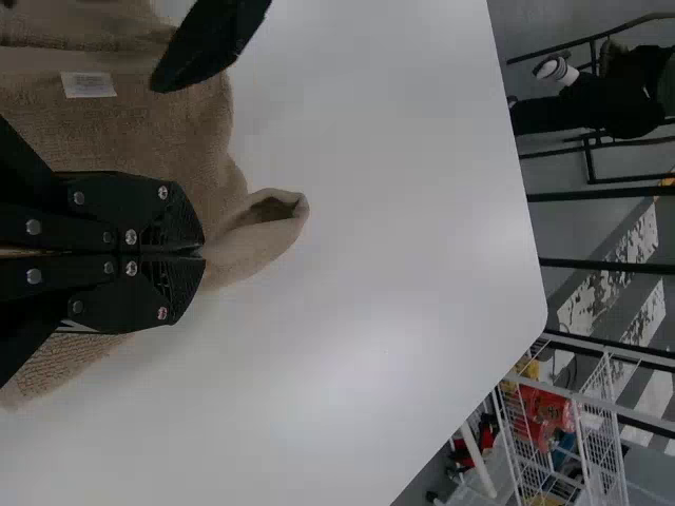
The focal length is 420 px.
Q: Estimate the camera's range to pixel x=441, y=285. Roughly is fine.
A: approximately 21 in
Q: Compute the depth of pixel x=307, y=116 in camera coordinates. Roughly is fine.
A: approximately 16 in
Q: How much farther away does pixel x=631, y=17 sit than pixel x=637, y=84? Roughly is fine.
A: approximately 51 in
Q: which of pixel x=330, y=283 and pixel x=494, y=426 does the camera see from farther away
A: pixel x=494, y=426
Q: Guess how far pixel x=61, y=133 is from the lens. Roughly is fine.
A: approximately 11 in
